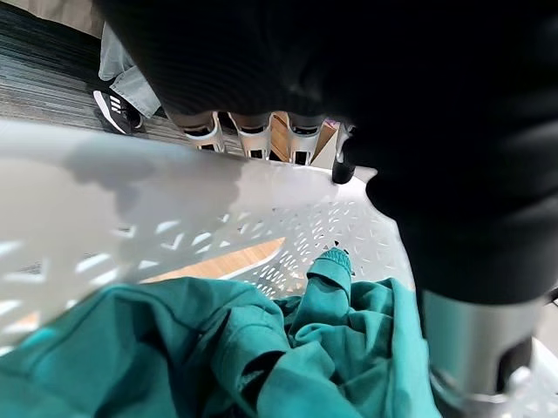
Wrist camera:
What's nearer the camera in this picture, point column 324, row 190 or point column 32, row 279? point column 32, row 279
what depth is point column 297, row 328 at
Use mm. 187
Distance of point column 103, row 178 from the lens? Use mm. 72
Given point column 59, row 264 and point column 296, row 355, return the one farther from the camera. point column 296, row 355
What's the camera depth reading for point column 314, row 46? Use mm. 52
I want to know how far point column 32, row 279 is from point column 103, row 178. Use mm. 30
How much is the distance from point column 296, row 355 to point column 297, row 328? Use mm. 65
